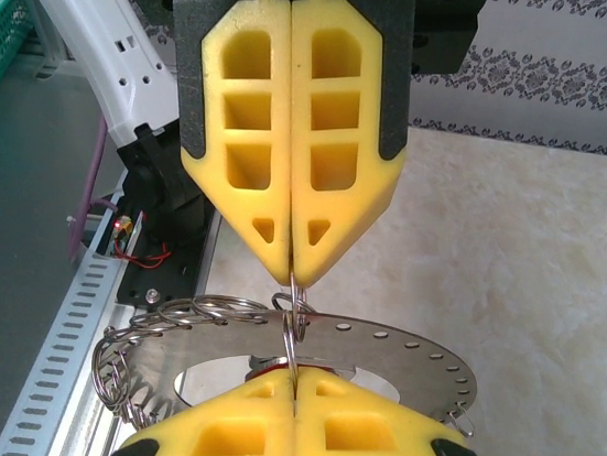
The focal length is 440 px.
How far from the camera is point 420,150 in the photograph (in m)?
0.62

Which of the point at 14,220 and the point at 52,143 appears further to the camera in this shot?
the point at 52,143

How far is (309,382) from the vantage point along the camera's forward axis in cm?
8.3

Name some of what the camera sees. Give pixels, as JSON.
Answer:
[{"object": "keyring", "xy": [290, 340]}]

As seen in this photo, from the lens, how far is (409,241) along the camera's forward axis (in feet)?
1.68

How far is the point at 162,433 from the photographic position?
0.215 feet

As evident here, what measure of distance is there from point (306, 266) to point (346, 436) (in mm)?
38

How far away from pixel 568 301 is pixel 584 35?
0.38m

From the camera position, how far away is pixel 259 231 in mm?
101

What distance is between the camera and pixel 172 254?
0.45 metres

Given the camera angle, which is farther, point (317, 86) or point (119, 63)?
point (119, 63)

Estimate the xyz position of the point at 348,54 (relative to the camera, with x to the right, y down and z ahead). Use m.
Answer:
(0.010, -0.038, 0.096)

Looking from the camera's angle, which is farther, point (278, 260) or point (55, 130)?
point (55, 130)

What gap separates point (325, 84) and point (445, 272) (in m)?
0.43

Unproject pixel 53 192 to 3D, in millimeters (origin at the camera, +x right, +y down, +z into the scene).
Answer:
(-284, -41, 484)

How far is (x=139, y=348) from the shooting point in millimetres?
136

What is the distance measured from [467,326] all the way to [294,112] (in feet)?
1.36

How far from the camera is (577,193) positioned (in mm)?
610
